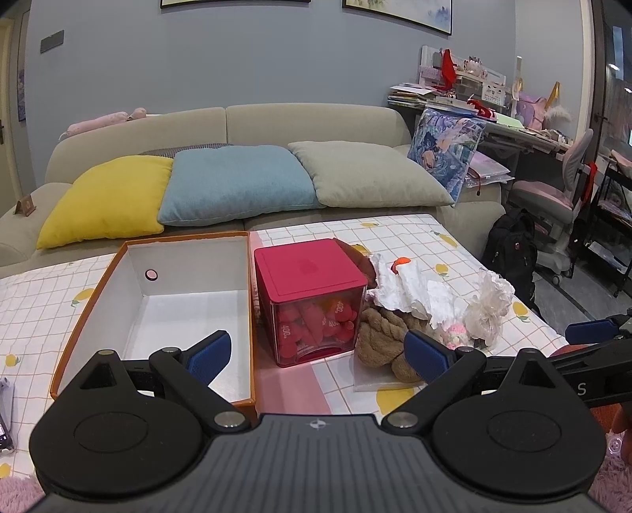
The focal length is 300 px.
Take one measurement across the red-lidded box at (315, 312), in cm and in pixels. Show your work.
True span ≈ 16.3 cm
Edges: (305, 241), (322, 357)
Span in pixels = √((322 - 305)² + (357 - 241)²) = 117 px
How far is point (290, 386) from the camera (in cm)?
35.3
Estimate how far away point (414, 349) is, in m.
0.12
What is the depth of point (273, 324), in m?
0.34
